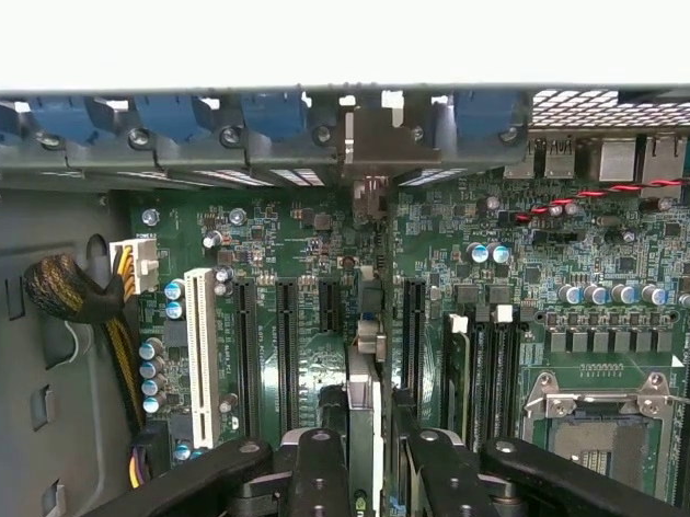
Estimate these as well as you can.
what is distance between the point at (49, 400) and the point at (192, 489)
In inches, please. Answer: About 4.4 inches.
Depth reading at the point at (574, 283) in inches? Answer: About 8.2 inches.
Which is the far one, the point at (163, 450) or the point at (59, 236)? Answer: The point at (163, 450).
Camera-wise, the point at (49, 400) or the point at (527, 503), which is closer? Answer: The point at (527, 503).
